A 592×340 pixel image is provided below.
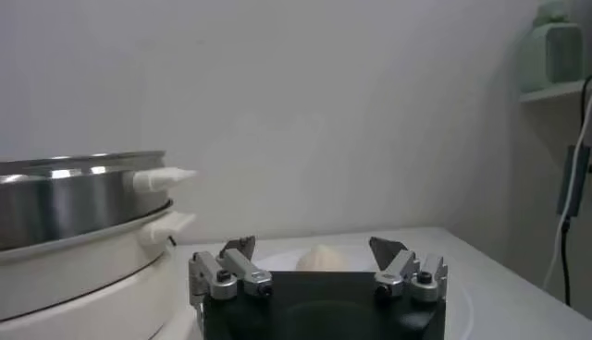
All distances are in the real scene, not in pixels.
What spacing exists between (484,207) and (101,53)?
2.933 ft

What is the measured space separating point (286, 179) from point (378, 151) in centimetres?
21.6

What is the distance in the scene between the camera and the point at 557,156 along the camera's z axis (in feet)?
2.351

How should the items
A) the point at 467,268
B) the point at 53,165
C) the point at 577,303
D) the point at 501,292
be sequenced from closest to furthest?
1. the point at 53,165
2. the point at 501,292
3. the point at 467,268
4. the point at 577,303

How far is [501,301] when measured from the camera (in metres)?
0.382

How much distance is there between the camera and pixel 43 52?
1.922ft

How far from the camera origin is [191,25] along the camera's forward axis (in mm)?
603

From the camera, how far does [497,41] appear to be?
663 millimetres

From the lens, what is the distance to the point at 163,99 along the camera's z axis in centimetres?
62.9

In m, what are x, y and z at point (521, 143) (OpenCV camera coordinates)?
(0.514, -0.069, 0.704)

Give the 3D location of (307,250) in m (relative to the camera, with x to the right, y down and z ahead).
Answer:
(0.016, 0.155, 0.616)

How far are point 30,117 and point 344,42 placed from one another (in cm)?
66.1

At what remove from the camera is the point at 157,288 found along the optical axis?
0.354 metres

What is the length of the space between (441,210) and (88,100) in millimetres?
806

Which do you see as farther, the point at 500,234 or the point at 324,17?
the point at 500,234

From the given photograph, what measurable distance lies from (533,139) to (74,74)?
3.277 ft

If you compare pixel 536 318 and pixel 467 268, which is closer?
pixel 536 318

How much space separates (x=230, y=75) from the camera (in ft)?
2.065

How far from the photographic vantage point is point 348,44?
638 mm

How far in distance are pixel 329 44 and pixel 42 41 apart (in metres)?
0.558

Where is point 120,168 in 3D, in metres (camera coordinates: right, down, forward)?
(-0.180, -0.005, 0.307)

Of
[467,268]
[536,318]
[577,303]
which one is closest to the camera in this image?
[536,318]

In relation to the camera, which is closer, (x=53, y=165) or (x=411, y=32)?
(x=53, y=165)
